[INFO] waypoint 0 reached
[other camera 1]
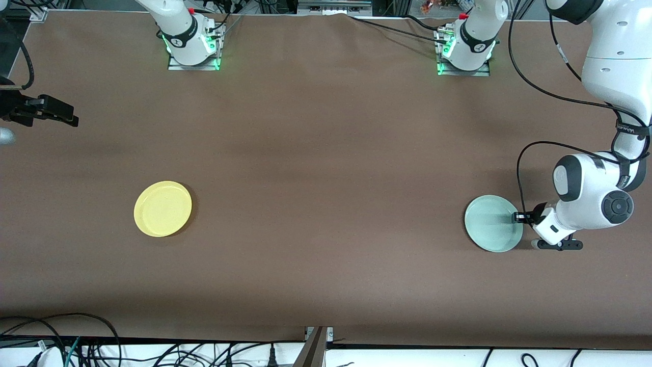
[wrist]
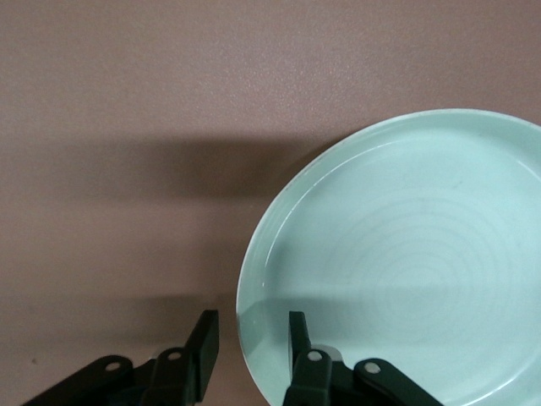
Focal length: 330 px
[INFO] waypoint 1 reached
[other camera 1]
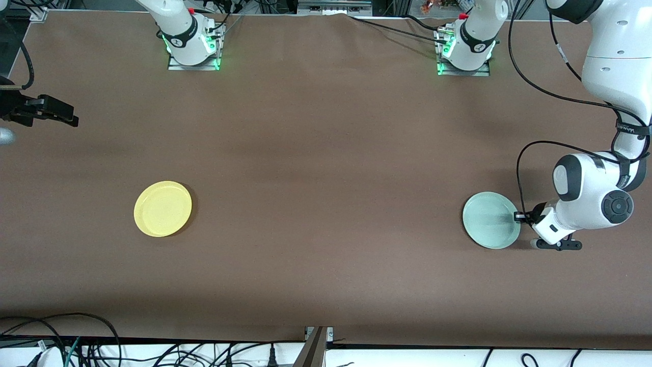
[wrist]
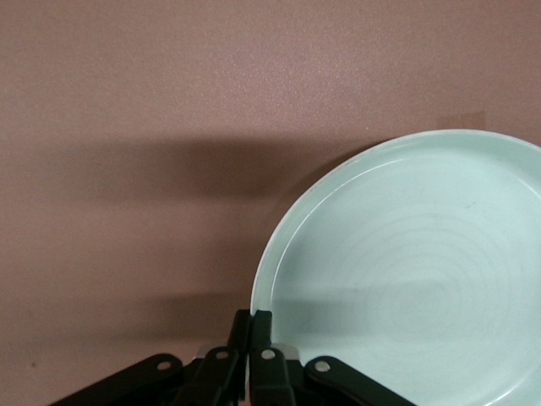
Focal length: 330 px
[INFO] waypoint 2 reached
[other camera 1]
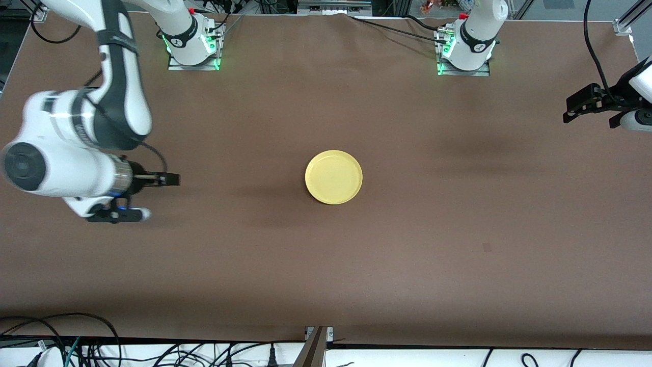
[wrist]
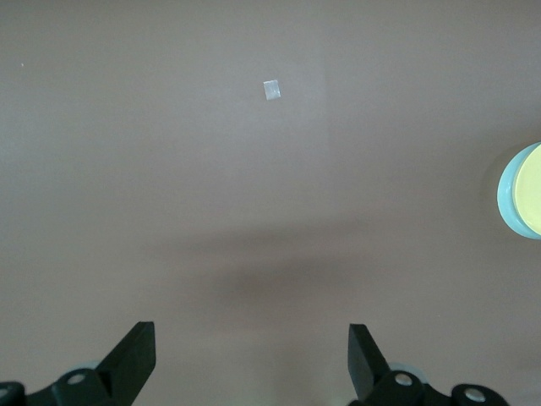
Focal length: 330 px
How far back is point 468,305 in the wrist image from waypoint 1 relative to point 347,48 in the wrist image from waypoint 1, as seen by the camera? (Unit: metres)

Just about 0.029 m.

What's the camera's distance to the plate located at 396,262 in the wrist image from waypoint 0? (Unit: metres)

It's 0.169 m away.

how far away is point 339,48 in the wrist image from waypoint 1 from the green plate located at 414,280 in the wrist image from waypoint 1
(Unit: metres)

About 0.122 m, straight-line.

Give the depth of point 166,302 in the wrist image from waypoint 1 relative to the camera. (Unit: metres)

Roughly 0.176 m from the viewpoint.

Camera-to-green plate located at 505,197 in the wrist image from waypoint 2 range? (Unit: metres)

Approximately 0.585 m.

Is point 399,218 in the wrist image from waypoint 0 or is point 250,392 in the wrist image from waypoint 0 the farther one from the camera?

Point 250,392 in the wrist image from waypoint 0, it's more distant.

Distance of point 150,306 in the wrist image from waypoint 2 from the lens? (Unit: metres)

0.627 m from the camera.

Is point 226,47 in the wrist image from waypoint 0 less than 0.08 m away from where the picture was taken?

No.

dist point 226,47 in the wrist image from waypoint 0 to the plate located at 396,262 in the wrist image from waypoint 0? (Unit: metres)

Around 0.133 m.

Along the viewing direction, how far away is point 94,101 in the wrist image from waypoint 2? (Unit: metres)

Close to 0.566 m.

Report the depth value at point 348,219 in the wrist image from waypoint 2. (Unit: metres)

0.600 m.

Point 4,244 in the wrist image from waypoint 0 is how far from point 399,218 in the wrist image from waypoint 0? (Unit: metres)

~0.200 m

